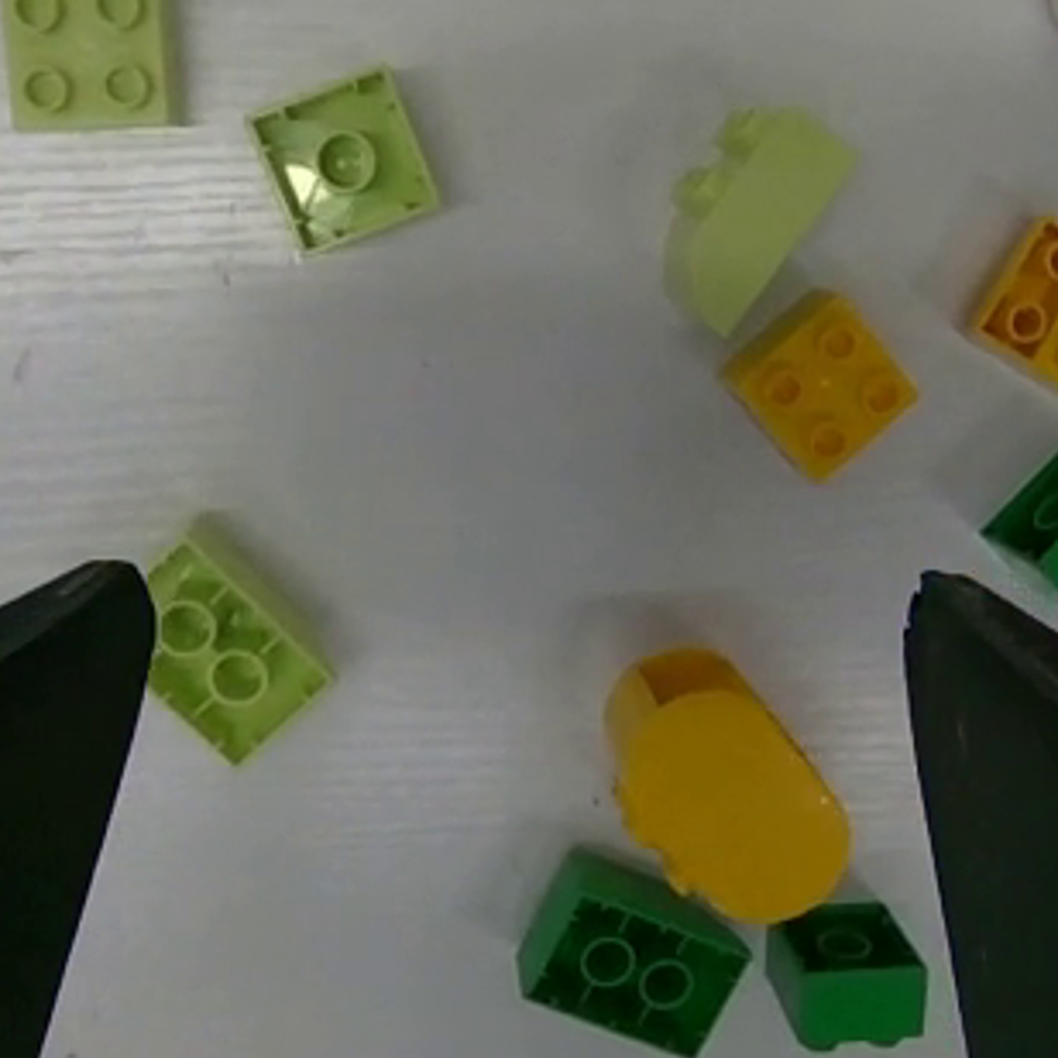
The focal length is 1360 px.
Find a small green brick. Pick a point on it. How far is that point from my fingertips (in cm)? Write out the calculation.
Where the fingertips would meet: at (504, 600), depth ≈ 14.9 cm
Small green brick: at (846, 970), depth ≈ 32.3 cm
Forward = object depth − fingertip depth = 32.3 − 14.9 = 17.4 cm
Right of the fingertips ≈ 7.5 cm
Down from the fingertips ≈ 10.8 cm
Straight-line distance = √(forward² + right² + down²) = √(17.4² + 7.5² + 10.8²) = 21.8 cm
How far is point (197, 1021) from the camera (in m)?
0.34
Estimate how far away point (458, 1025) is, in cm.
34.4
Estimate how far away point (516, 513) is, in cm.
32.1
